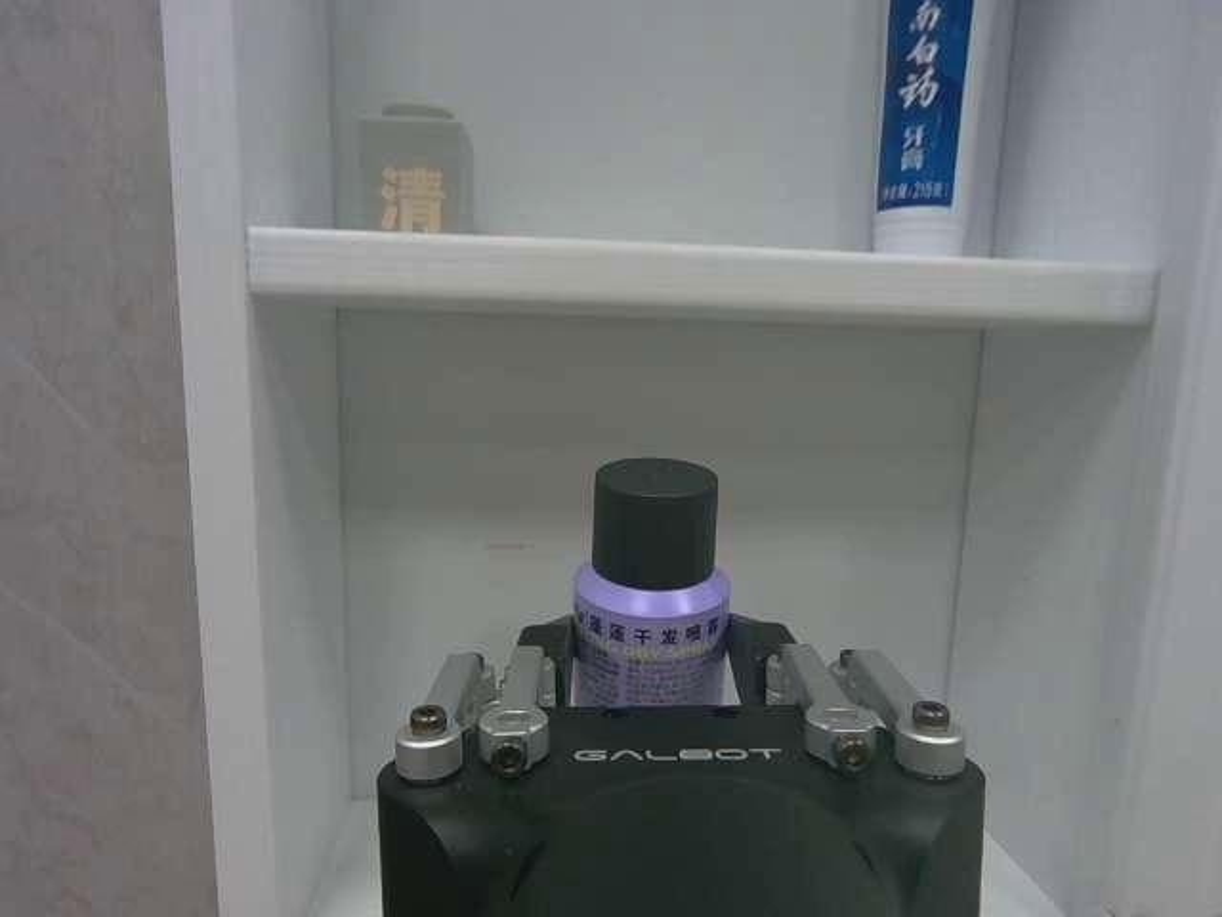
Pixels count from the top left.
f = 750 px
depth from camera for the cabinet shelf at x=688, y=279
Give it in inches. The cabinet shelf at x=688, y=279 sits about 8 in away.
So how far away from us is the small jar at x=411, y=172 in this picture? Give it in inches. Around 9 in.
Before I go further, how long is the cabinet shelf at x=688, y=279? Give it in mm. 247 mm end to end.
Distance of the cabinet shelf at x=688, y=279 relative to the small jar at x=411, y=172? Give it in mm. 92 mm
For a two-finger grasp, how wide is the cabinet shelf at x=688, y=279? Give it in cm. About 2 cm, judging by the image.
